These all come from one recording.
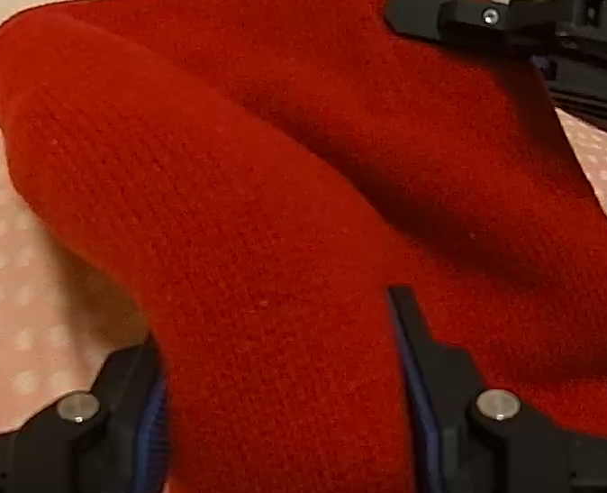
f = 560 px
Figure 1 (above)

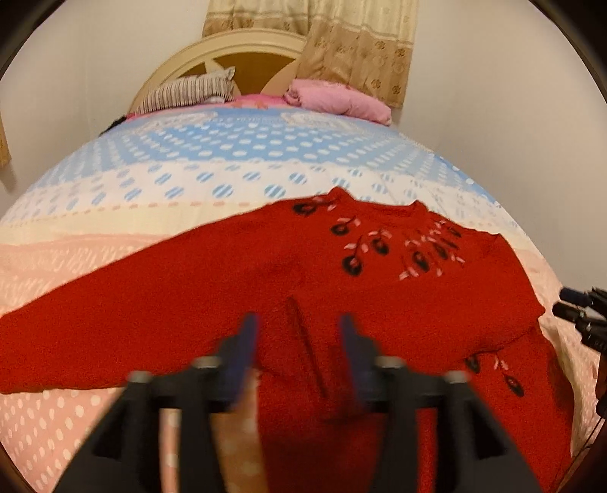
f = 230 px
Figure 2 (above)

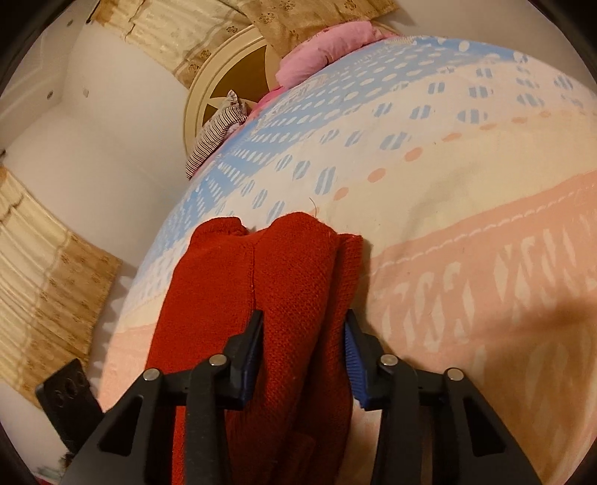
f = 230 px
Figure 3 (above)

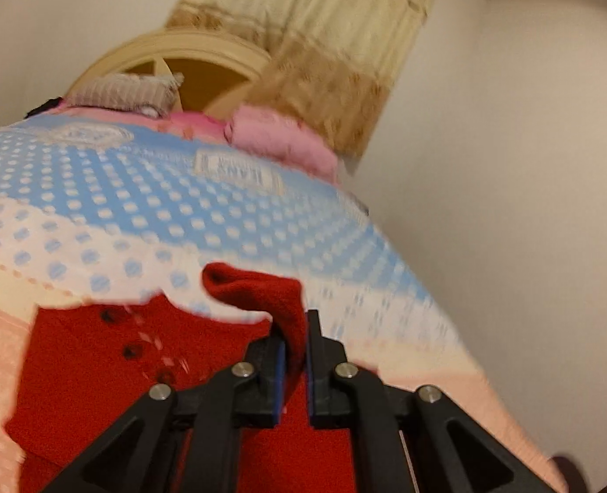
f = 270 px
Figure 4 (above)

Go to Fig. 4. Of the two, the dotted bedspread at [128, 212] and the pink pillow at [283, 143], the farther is the pink pillow.
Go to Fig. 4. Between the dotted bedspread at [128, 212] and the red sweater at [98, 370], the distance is 31.8 cm.
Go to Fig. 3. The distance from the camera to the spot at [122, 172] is 165.2 cm.
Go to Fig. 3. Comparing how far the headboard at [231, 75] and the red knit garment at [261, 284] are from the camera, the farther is the headboard.
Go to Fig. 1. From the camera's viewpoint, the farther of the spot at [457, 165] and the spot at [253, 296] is the spot at [457, 165].
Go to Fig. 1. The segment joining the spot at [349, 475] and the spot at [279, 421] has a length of 1.5 cm.
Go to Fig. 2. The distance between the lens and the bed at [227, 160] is 39.6 cm.
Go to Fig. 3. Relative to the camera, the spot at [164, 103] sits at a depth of 129.4 cm.
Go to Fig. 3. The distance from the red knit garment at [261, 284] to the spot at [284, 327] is 3.0 cm.
